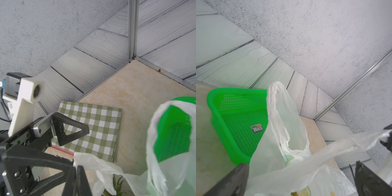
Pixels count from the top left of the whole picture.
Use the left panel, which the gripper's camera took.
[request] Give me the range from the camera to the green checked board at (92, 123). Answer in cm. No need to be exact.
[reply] about 50 centimetres
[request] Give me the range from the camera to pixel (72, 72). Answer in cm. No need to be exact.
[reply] about 52 centimetres
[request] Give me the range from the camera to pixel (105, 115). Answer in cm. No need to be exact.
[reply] about 50 centimetres
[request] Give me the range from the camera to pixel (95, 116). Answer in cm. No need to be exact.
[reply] about 51 centimetres
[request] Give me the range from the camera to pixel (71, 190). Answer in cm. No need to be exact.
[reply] about 6 centimetres
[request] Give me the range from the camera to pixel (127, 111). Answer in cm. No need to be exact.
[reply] about 51 centimetres
